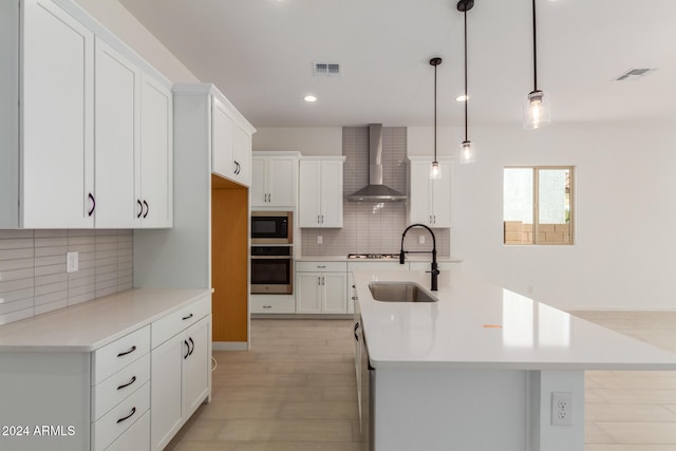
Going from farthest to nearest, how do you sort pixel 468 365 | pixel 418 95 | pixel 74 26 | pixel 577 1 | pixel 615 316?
pixel 615 316 → pixel 418 95 → pixel 577 1 → pixel 74 26 → pixel 468 365

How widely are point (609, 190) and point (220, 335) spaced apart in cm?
590

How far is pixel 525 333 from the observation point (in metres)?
1.42

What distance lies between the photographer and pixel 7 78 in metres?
1.33

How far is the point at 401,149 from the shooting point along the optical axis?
5.31 m

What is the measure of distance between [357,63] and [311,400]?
295cm

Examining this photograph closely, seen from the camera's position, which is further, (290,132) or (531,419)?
(290,132)

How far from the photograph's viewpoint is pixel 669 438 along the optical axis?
7.05 ft

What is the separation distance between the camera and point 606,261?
5.26 metres

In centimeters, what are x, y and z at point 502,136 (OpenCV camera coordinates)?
(253, -137, 532)

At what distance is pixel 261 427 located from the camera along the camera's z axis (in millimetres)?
2260

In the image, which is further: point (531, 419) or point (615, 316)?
point (615, 316)

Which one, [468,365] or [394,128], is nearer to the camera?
[468,365]

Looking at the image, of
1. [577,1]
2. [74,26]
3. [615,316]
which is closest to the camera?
[74,26]

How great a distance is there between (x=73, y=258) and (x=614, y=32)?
13.8 ft

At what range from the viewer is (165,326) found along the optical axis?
1925mm

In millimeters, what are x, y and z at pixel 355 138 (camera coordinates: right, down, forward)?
(269, -1338, 5324)

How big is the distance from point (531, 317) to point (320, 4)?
238 centimetres

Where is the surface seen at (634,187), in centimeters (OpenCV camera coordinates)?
(453, -58, 527)

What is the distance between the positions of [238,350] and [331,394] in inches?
54.9

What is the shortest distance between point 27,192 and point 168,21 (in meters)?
1.89

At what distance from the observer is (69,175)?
1569 millimetres

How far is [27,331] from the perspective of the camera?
1.53 meters
